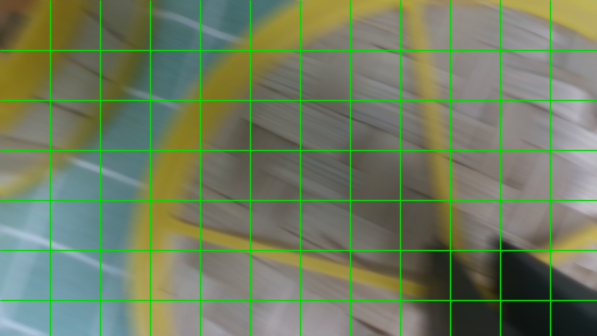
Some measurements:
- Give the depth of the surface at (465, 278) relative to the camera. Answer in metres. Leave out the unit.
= 0.098
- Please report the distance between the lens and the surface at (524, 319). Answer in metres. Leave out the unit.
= 0.103
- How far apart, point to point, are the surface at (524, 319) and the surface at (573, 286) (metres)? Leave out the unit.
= 0.016
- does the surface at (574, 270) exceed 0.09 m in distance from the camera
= yes
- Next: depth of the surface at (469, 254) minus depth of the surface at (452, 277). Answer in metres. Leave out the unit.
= 0.092
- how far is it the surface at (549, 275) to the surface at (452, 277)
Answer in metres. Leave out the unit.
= 0.021
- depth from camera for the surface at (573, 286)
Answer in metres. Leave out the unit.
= 0.092
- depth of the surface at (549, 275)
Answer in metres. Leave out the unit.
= 0.096
